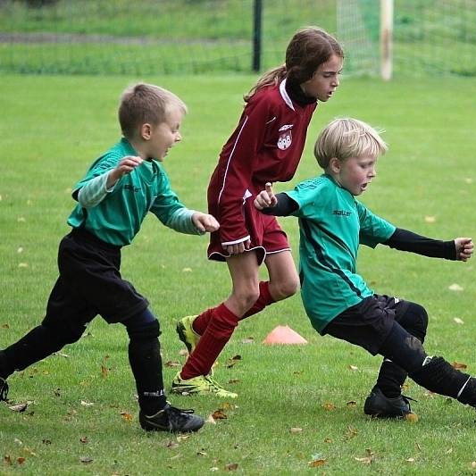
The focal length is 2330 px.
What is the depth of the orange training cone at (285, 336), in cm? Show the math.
Edges: (263, 341), (307, 340)
True size ~ 28.6 cm
Size in pixels = sqrt((307 - 263)**2 + (341 - 340)**2) = 44 px
Distance from the camera = focal length * true size / size in pixels = 2330 * 28.6 / 44 = 1514.5 cm
